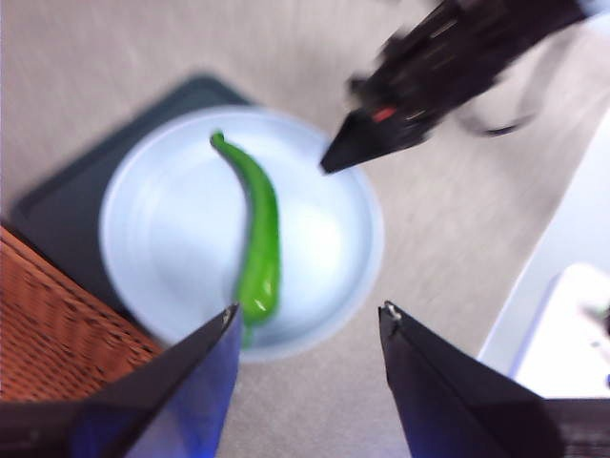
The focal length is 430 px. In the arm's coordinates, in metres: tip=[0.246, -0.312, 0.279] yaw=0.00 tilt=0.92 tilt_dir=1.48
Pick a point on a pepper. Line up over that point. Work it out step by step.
Pepper: pixel (254, 246)
Where the gripper would land: (275, 441)
Offset right in the image ≈ -0.024 m
Offset up in the image ≈ 0.129 m
Image right, in the arm's axes = (cos(yaw), sin(yaw)) = (cos(0.00), sin(0.00)) = (1.000, 0.000)
Image up, in the arm's axes = (-sin(yaw), cos(yaw)) = (0.000, 1.000)
Move = offset right × image right + offset up × image up = -0.024 × (1.000, 0.000) + 0.129 × (0.000, 1.000) = (-0.024, 0.129) m
Target = tip + move = (0.246, -0.312) + (-0.024, 0.129) = (0.222, -0.183) m
Distance to move = √((-0.024)² + 0.129²) = 0.131 m
Already lined up (within 0.02 m)? 0.131 ≥ 0.02, so no
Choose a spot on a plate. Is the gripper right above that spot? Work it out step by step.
Plate: pixel (324, 248)
Where the gripper would land: (275, 441)
Offset right in the image ≈ 0.040 m
Offset up in the image ≈ 0.166 m
Image right, in the arm's axes = (cos(yaw), sin(yaw)) = (cos(0.00), sin(0.00)) = (1.000, 0.000)
Image up, in the arm's axes = (-sin(yaw), cos(yaw)) = (0.000, 1.000)
Move = offset right × image right + offset up × image up = 0.040 × (1.000, 0.000) + 0.166 × (0.000, 1.000) = (0.040, 0.166) m
Target = tip + move = (0.246, -0.312) + (0.040, 0.166) = (0.286, -0.146) m
Distance to move = √(0.040² + 0.166²) = 0.171 m
Lined up (within 0.02 m)? 0.171 ≥ 0.02, so no
